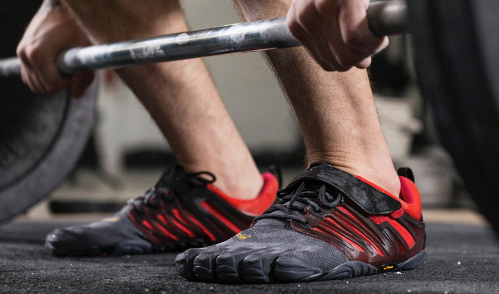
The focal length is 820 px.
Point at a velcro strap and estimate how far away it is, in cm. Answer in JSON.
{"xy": [350, 188], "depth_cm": 86.6}
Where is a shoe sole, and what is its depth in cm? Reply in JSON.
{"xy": [279, 269], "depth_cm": 79.5}
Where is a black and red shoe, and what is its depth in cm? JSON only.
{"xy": [320, 234], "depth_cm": 85.1}
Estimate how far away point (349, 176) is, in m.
0.874
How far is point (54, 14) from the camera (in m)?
1.193
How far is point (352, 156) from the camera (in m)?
0.889
